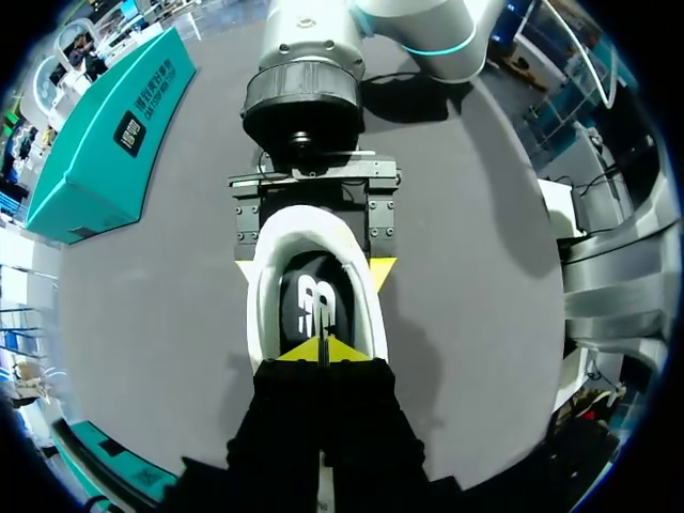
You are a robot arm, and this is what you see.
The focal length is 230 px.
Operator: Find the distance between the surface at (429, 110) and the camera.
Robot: 26.3 centimetres
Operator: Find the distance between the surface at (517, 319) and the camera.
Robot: 20.2 centimetres
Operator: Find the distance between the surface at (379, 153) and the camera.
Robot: 24.5 centimetres
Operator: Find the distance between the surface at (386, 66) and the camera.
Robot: 28.7 centimetres
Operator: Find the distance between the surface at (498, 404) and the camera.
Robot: 17.9 centimetres
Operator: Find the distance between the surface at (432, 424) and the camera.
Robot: 17.9 centimetres
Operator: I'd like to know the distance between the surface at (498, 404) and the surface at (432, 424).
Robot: 10.0 centimetres
